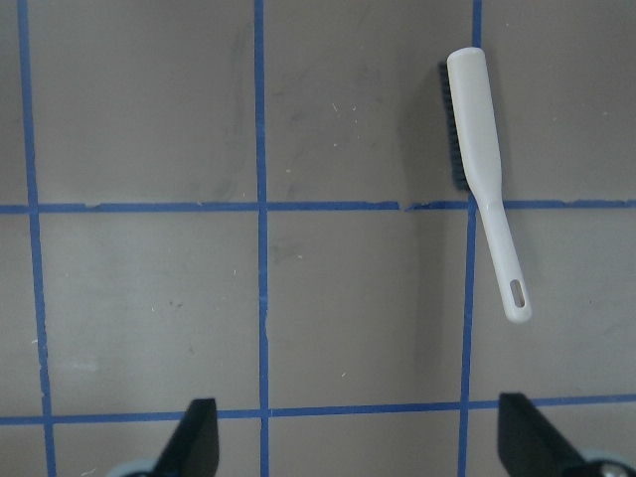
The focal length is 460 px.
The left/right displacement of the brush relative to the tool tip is 0.141 m to the right.
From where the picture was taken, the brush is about 0.464 m away.
